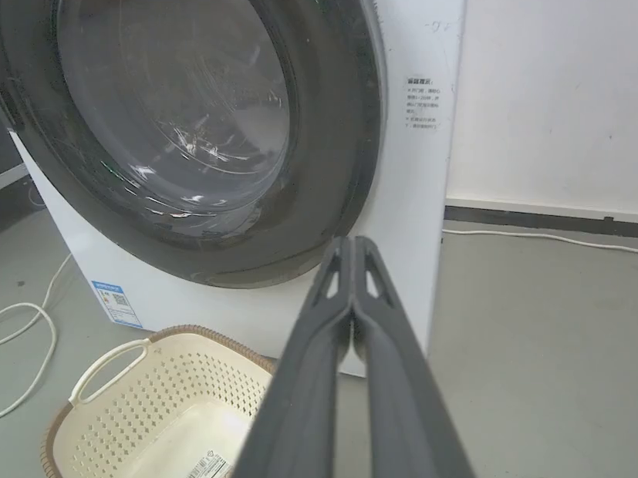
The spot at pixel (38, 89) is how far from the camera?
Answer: 46.0 centimeters
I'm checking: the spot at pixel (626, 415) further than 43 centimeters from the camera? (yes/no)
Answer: yes
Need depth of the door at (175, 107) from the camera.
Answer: 47.3 centimeters
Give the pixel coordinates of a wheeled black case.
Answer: can't see any wheeled black case
